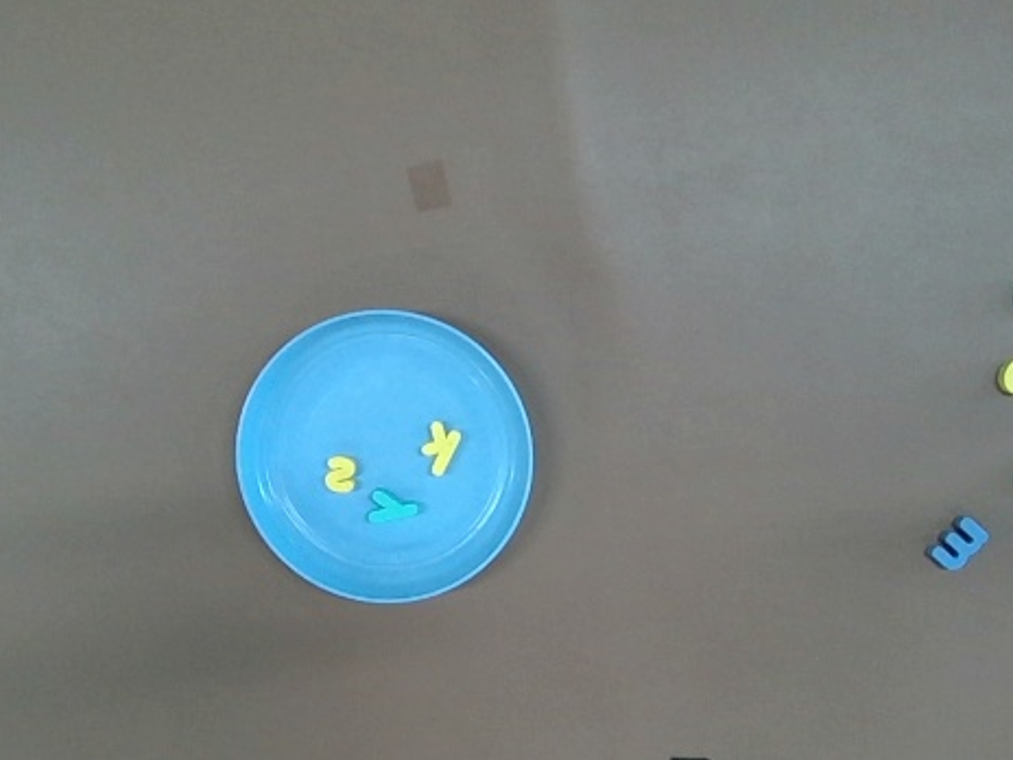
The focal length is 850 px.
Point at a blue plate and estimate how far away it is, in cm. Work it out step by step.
Location: (385, 435)
Endpoints: (236, 456), (531, 456)
Size in pixels = 531 - 236 = 295 px
True size ~ 19.6 cm
Depth = focal length * true size / size in pixels = 850 * 19.6 / 295 = 56.5 cm
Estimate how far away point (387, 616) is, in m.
0.604
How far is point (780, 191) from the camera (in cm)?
55.5
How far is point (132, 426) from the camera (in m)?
0.584
